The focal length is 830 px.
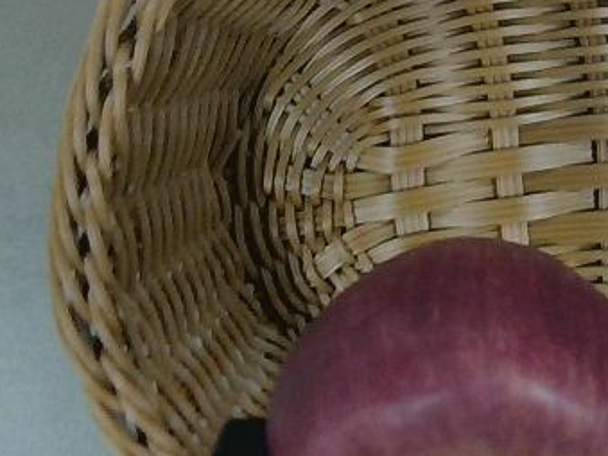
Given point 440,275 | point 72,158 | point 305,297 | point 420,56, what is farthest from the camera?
point 305,297

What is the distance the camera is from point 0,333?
0.300 metres

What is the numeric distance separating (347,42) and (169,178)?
0.072 meters

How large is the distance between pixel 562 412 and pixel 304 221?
0.554 ft

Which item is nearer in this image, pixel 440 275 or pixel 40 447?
pixel 440 275

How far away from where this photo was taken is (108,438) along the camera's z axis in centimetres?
23.0

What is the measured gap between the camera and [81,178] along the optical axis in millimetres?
222

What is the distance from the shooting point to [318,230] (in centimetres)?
28.3

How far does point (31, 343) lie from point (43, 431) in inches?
1.23

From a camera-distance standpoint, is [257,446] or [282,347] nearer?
[257,446]

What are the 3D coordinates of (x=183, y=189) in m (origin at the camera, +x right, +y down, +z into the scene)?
(-0.036, -0.012, 0.261)

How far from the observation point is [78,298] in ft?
0.735

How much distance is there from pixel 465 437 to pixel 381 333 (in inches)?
0.77

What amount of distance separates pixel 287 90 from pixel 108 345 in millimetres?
99

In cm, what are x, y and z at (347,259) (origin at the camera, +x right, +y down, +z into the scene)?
(1.4, 1.0, 28.1)

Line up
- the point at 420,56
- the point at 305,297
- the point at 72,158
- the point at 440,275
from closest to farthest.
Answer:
the point at 440,275, the point at 72,158, the point at 420,56, the point at 305,297

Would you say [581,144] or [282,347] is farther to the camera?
[282,347]

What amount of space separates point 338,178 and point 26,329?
11.7cm

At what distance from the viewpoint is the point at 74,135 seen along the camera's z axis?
0.218 meters

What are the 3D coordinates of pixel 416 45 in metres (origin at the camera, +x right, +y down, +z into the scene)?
(0.036, -0.059, 0.266)

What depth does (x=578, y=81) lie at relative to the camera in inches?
10.47

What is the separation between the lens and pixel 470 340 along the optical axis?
123mm

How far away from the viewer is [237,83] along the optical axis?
0.886 feet
